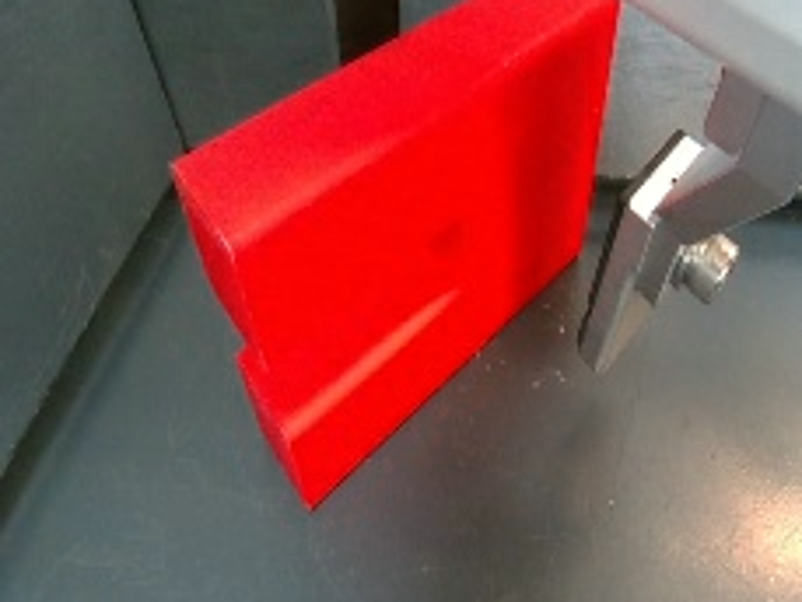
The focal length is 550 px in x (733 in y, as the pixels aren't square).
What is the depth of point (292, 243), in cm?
9.1
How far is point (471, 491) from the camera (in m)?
0.131
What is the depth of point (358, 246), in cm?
10.3
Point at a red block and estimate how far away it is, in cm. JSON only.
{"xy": [365, 236], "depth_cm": 10.3}
